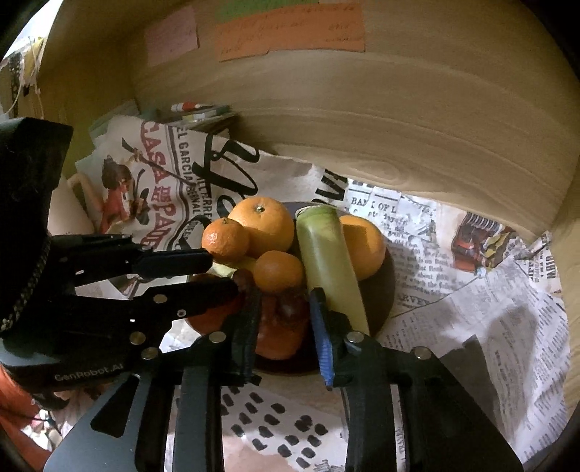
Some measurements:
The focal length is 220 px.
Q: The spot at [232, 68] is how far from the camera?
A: 9.4 inches
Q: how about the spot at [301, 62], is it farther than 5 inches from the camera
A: yes
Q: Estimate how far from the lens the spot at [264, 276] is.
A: 5.5 inches
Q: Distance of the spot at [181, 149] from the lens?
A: 9.1 inches
